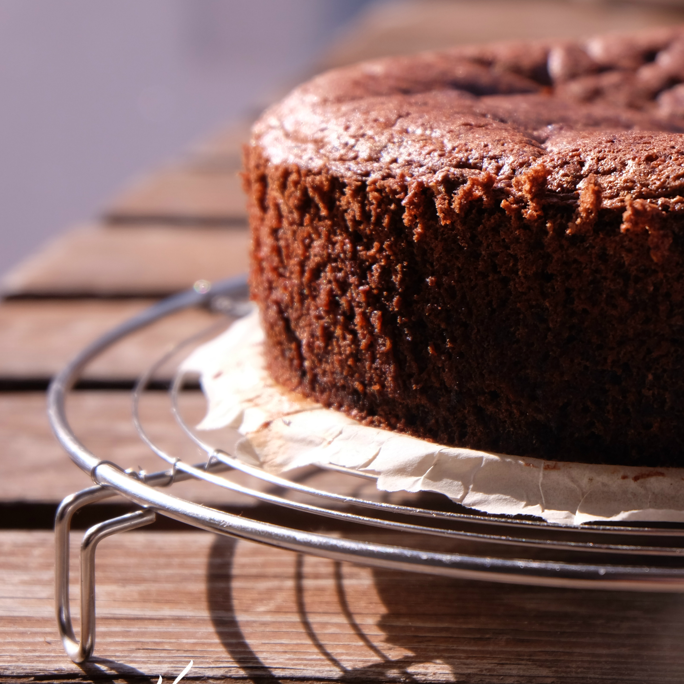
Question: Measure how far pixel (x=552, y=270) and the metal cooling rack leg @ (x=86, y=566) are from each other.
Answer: ~11.2 cm.

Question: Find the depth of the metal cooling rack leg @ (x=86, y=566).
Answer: ~31.5 cm.

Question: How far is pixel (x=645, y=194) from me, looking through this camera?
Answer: ~30.8 cm.

